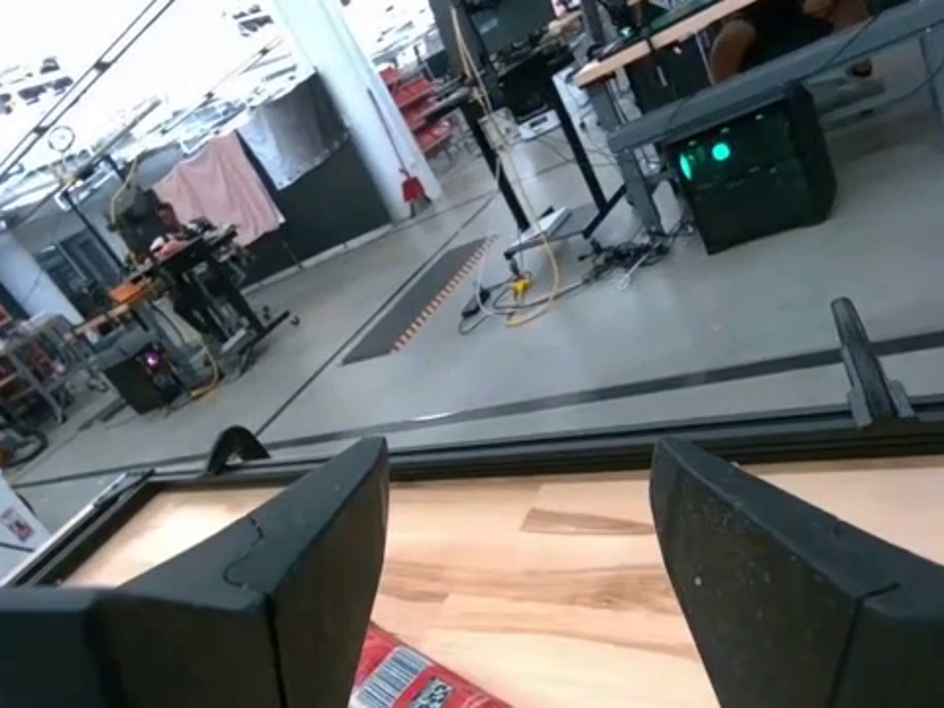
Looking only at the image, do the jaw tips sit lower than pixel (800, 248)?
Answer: yes
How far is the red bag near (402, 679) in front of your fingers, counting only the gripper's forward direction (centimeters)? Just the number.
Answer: 14.8
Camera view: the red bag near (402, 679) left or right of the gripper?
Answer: left
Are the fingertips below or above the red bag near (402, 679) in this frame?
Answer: above
